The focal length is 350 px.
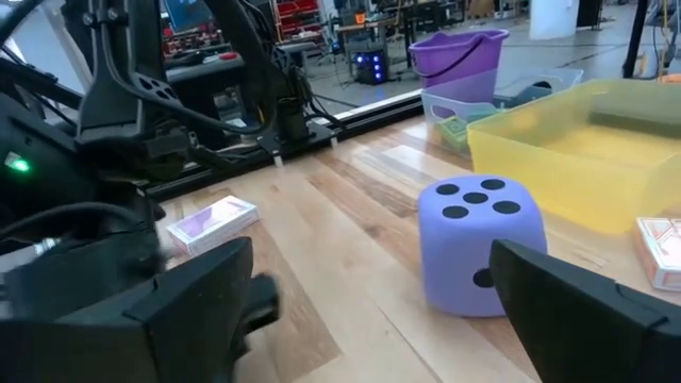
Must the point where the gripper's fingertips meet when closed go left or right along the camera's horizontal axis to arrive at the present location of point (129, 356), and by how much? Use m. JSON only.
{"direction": "left", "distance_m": 0.044}

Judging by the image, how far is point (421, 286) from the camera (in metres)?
0.29

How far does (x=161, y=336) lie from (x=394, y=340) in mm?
210

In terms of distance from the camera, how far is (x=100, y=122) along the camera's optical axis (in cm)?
23.3

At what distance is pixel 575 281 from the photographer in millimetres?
76

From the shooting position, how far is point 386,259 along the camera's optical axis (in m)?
0.33

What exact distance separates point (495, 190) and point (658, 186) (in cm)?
15.3

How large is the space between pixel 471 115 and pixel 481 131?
0.05 metres

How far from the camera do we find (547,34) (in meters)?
4.98

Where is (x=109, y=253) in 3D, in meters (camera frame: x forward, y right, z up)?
(0.159, -0.107, -0.028)

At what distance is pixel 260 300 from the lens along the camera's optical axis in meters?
0.20

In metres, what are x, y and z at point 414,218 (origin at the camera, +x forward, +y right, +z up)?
(0.377, 0.080, -0.029)

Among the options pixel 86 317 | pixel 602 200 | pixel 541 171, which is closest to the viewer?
pixel 86 317

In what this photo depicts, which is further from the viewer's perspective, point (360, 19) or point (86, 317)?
point (360, 19)

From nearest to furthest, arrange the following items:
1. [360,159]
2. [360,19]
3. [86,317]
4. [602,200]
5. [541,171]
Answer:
[86,317] → [602,200] → [541,171] → [360,159] → [360,19]

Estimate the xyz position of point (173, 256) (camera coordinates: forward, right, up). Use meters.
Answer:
(0.391, -0.189, -0.073)

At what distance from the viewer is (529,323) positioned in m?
0.09

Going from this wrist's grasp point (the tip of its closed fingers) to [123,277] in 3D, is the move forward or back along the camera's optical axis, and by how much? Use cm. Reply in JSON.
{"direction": "forward", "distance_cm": 4.9}

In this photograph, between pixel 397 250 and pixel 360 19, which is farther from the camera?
pixel 360 19

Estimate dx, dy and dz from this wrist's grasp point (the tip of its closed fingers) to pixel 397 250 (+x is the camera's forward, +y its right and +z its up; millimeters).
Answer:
(224, 43, -37)

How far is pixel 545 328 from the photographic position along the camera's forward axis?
8.3cm

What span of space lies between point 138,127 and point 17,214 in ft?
0.28

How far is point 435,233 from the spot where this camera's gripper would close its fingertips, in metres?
0.13

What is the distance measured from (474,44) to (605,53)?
4.44 m

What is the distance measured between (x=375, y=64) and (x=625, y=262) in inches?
201.01

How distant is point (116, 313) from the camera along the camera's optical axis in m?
0.06

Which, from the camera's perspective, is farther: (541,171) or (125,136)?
(541,171)
